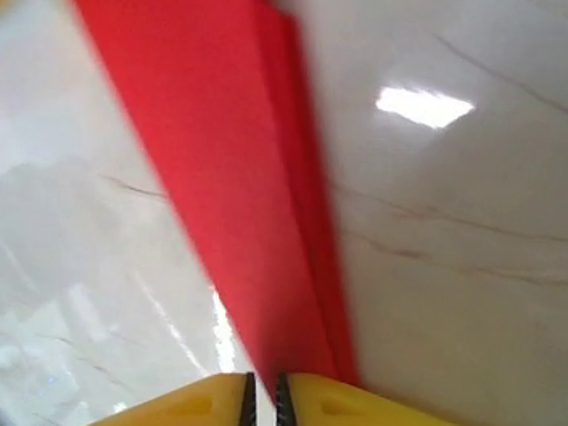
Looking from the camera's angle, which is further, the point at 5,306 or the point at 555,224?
the point at 5,306

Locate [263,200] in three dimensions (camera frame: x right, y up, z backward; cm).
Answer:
(-0.3, 0.2, -7.9)

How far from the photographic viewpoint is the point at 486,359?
71 mm

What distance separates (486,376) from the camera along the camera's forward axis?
7.2 centimetres

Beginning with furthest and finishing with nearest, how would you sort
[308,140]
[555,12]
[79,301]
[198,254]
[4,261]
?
[4,261] → [79,301] → [198,254] → [308,140] → [555,12]

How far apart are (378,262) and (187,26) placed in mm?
36

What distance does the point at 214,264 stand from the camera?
0.095 metres

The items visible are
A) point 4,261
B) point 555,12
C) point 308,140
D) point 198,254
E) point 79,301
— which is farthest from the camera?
point 4,261

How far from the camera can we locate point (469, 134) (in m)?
0.059

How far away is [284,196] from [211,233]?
0.019 m

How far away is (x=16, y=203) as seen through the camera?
0.476ft

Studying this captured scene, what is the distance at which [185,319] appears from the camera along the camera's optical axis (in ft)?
0.376

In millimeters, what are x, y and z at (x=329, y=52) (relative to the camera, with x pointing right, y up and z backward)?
(5, 17, -65)

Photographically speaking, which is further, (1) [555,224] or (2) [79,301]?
(2) [79,301]

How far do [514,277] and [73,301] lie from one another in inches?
4.44

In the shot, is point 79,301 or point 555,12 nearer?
point 555,12

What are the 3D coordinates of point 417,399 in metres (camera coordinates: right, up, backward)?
(0.017, -0.023, -0.082)

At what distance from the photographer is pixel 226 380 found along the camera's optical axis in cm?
8.6

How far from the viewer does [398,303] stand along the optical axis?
0.076 m

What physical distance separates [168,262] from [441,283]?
5.4 cm

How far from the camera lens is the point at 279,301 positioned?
8.7cm

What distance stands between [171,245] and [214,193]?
0.078 ft
